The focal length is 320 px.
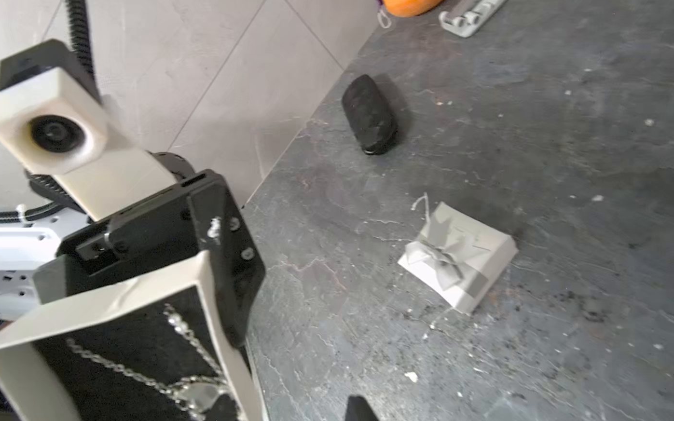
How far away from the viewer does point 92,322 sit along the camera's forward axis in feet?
0.311

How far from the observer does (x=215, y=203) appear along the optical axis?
0.534 ft

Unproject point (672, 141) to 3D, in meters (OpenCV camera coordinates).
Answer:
(0.253, -0.048, 0.288)

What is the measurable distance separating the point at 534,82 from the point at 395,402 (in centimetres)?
34.5

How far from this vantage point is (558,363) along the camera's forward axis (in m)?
0.267

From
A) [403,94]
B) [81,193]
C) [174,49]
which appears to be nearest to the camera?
[81,193]

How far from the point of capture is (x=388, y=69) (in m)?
0.559

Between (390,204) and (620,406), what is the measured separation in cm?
26.5

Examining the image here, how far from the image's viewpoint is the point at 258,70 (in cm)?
66.2

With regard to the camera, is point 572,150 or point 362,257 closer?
point 572,150

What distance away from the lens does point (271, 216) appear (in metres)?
0.608

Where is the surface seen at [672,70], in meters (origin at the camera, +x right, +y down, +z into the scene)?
(0.270, -0.105, 0.310)

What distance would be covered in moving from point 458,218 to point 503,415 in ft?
0.516

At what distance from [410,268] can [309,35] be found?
53.6 cm

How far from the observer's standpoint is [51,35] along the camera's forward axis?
487 mm

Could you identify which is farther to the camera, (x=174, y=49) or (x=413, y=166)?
(x=174, y=49)

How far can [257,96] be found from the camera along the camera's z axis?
2.249ft

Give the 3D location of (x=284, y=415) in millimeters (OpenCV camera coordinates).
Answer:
(-68, 244, 397)

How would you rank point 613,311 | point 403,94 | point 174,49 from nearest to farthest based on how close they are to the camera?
point 613,311 < point 403,94 < point 174,49

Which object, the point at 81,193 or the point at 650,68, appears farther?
the point at 650,68

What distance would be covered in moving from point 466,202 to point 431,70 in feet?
0.707

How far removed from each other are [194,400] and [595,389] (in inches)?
10.73

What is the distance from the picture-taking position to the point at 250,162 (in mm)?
745
